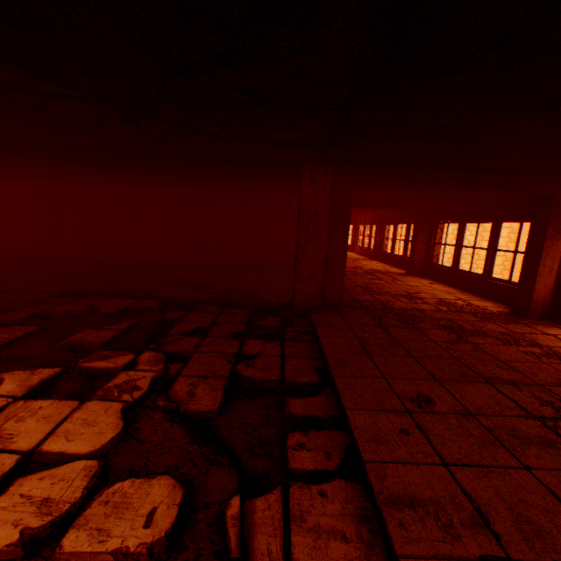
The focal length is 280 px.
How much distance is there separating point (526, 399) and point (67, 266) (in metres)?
10.7

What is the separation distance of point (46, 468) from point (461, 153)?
5.43 metres

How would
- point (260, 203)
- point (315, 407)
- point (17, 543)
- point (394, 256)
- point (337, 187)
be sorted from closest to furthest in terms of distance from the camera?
point (17, 543)
point (315, 407)
point (337, 187)
point (260, 203)
point (394, 256)

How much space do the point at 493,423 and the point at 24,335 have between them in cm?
533

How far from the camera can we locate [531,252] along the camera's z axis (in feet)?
18.1

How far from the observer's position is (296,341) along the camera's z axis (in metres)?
4.05

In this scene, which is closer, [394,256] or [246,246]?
[246,246]

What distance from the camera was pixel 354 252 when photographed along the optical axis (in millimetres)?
19672

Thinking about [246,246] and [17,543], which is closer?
[17,543]

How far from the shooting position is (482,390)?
2.83 meters

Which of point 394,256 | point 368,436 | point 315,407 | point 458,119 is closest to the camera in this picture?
point 368,436

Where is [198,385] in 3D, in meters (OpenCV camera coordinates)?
(-0.82, 1.04, 2.79)

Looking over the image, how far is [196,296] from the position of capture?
19.2 feet

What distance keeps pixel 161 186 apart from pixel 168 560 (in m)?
9.84

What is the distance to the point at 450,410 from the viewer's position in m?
2.47

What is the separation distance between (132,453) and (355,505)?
1528 millimetres

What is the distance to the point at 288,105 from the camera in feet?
8.75

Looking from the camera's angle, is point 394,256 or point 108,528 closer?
point 108,528

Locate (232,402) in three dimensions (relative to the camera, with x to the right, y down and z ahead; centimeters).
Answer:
(-46, 117, 268)

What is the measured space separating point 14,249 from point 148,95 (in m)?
11.5

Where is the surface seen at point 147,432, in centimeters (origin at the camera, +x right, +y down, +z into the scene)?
(-104, 119, 220)

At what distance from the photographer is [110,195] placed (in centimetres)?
991

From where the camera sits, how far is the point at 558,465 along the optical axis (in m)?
1.93
